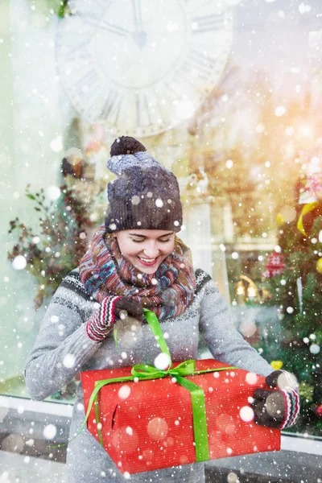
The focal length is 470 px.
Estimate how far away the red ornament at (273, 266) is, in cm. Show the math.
Edge pixels: (274, 251), (274, 276)
True size ~ 12.5 cm
Apparent size = 276 - 251 = 25 px
Distance = focal length * true size / apparent size = 470 * 12.5 / 25 = 235.0 cm
